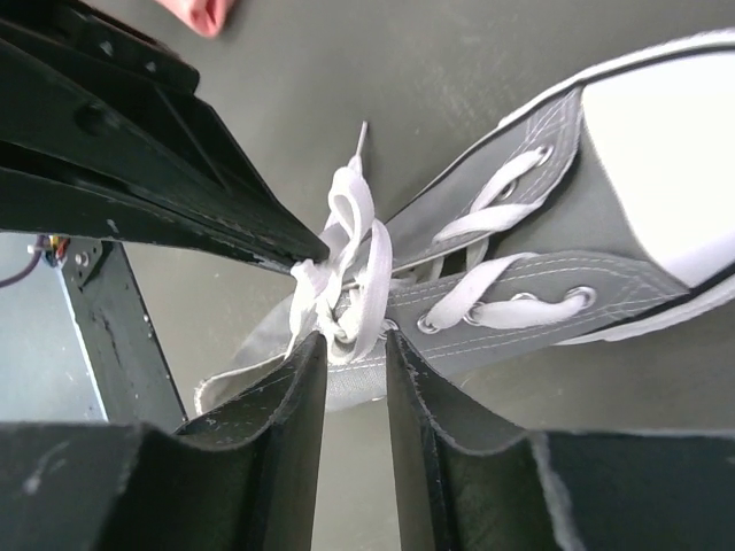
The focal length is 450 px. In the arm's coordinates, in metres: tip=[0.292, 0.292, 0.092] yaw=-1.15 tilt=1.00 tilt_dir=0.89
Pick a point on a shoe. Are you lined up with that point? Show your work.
Shoe: pixel (580, 226)
Spot straight below the gripper: (370, 337)
Offset right in the image ≈ 0.063 m
Offset up in the image ≈ 0.038 m
Image right, in the arm's axes = (cos(yaw), sin(yaw)) = (cos(-1.15), sin(-1.15)) = (0.408, -0.913)
Image up, in the arm's axes = (-sin(yaw), cos(yaw)) = (0.913, 0.408)
Move = offset right * image right + offset up * image up = 0.063 * (0.408, -0.913) + 0.038 * (0.913, 0.408) = (0.060, -0.042) m
New position = tip + move = (0.292, 0.292) + (0.060, -0.042) = (0.352, 0.250) m
Length of the move = sqrt(0.060^2 + (-0.042)^2) = 0.073 m
Lined up (within 0.02 m)? 0.073 >= 0.02, so no
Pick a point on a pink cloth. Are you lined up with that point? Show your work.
Pink cloth: pixel (204, 16)
Spot straight below the gripper: (370, 337)
Offset right in the image ≈ -0.167 m
Offset up in the image ≈ 0.188 m
Image right, in the arm's axes = (cos(yaw), sin(yaw)) = (cos(-1.15), sin(-1.15)) = (0.408, -0.913)
Image up, in the arm's axes = (-sin(yaw), cos(yaw)) = (0.913, 0.408)
Move = offset right * image right + offset up * image up = -0.167 * (0.408, -0.913) + 0.188 * (0.913, 0.408) = (0.104, 0.229) m
New position = tip + move = (0.292, 0.292) + (0.104, 0.229) = (0.396, 0.521) m
Length of the move = sqrt(0.104^2 + 0.229^2) = 0.252 m
Lined up (within 0.02 m)? 0.252 >= 0.02, so no
